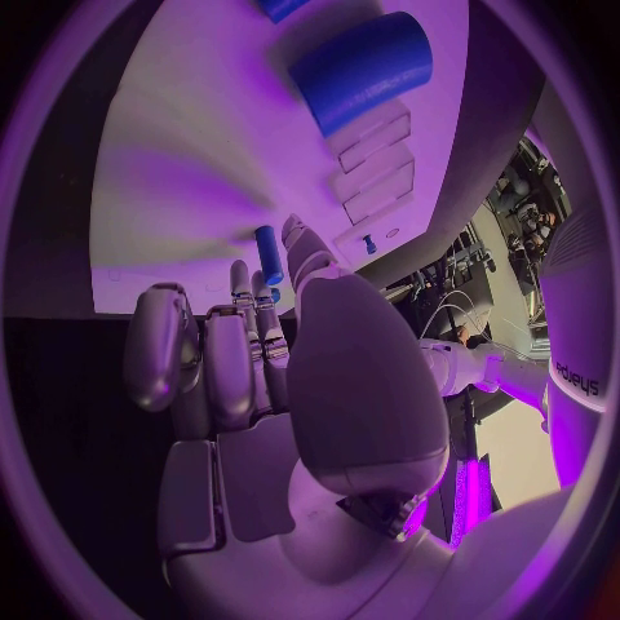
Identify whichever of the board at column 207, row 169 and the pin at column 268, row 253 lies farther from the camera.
The pin is further.

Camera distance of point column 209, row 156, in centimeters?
8 cm or so.

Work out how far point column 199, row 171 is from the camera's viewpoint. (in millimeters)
81 mm, roughly.

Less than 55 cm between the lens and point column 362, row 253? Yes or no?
Yes

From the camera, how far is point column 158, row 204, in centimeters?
The depth is 8 cm.

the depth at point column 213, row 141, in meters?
It's roughly 0.07 m from the lens.

